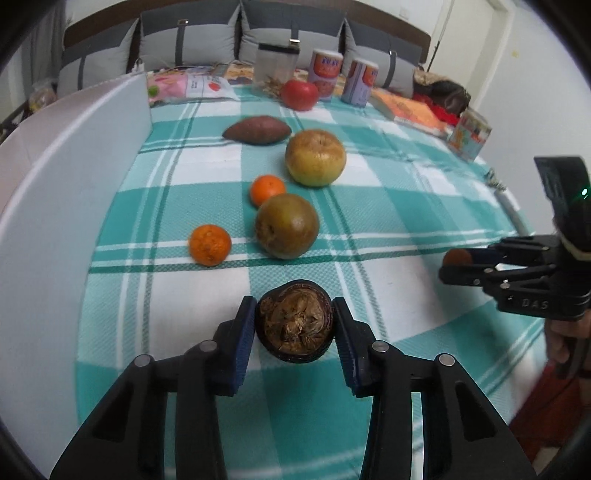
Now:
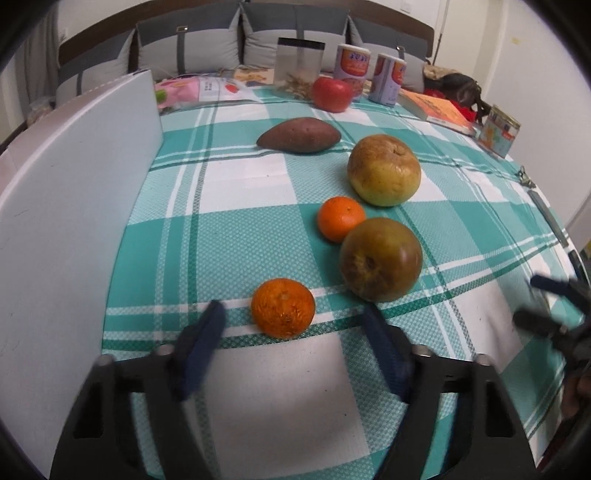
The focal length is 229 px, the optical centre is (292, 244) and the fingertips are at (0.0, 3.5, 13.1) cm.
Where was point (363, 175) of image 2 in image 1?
[291, 160]
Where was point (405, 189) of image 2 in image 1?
[324, 172]
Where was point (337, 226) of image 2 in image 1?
[262, 197]
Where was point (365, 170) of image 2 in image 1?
[292, 156]
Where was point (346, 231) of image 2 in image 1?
[264, 201]
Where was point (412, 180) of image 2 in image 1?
[331, 164]
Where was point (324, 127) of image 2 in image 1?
[275, 123]
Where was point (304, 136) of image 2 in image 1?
[258, 130]
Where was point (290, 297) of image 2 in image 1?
[212, 234]
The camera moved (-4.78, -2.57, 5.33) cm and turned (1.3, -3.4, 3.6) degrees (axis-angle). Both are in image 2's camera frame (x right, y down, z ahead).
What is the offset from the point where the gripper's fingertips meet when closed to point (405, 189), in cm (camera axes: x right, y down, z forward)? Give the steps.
Same point in image 1: (324, 172)
Lens distortion: too large to triangulate
Estimated depth ≈ 15.8 cm
Right of the camera ≈ 8.7 cm
Down from the camera ≈ -4.2 cm
Offset = (right, down, depth) − fingertips = (8.7, -4.2, 15.8) − (0.0, 3.5, 13.1) = (8.7, -7.7, 2.7) cm
Between the fingers? no
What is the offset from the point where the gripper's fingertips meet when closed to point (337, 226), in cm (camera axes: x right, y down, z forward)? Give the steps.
Same point in image 1: (262, 197)
Lens distortion: small
Without the rotation = (262, 197) rotated by (-1.3, 3.4, -3.6) degrees = (273, 204)
Disparity in x = 273 − 337 = -64 px
Pixels from centre = 273 − 292 = -19 px
Depth = (focal length × move right − pixels from centre × move ahead) ÷ disparity = (229 × (-4.78) − (-19) × 5.33) ÷ (-64) = (-1094.62 − (-101.27)) ÷ (-64) = -993.35 ÷ (-64) = 15.5 cm
Right of the camera = (x − centre x) × depth ÷ focal length = (337 − 292) × 15.5 ÷ 229 = 3.0 cm
Down from the camera = (y − centre y) × depth ÷ focal length = (226 − 244) × 15.5 ÷ 229 = -1.2 cm
Offset = (right, down, depth) − fingertips = (3.0, -1.2, 15.5) − (0.0, 3.5, 13.1) = (3.0, -4.7, 2.4) cm
Between the fingers? no
